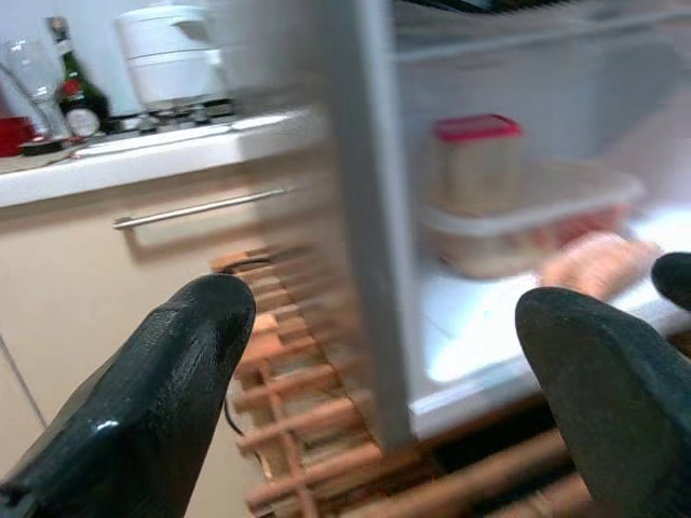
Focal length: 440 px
(1) From the camera, how far is the dark bottle @ <75, 97> in inches? Use a full sentence.
Solution: Judging by eye, the dark bottle @ <75, 97> is 33.4 inches from the camera.
(2) Which one is closer up, the spot at pixel <375, 65> or the white pot @ <171, 55>? Use a full sentence.
Solution: The spot at pixel <375, 65> and the white pot @ <171, 55> differ in depth, and the closer of them is the spot at pixel <375, 65>.
(3) Taking depth into account, what's the distance between the white pot @ <171, 55> and the dark bottle @ <75, 97> in inches? Use a full sentence.
Solution: Measured point to point, the white pot @ <171, 55> and the dark bottle @ <75, 97> are 8.0 inches apart.
(4) Say the depth of the spot at pixel <366, 90>. In inches, please. Use a full sentence.
Solution: The distance between the lens and the spot at pixel <366, 90> is 7.6 inches.
(5) Determine whether the spot at pixel <45, 344> or the spot at pixel <213, 356> is closer to the camera. Use a full sentence.
Solution: Comparing the spot at pixel <45, 344> with the spot at pixel <213, 356>, the nearer to the camera is the spot at pixel <213, 356>.
(6) Distance of the spot at pixel <150, 362> from the lens in inches? Use a full sentence.
Solution: Measured from the camera, the spot at pixel <150, 362> is 2.5 inches away.
